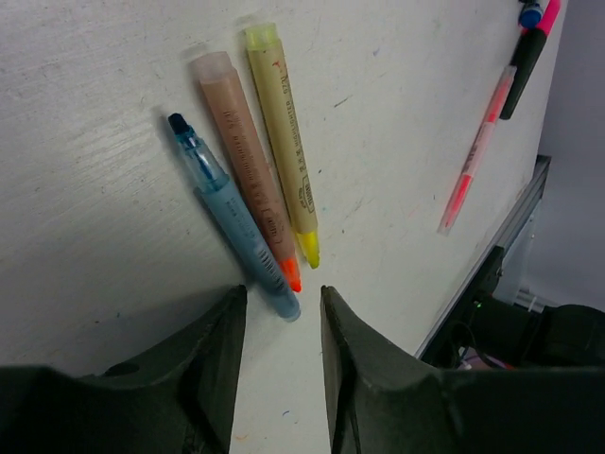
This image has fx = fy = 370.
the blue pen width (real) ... 1 centimetre.
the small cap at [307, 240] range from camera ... 16 centimetres.
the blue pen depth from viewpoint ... 12 centimetres.
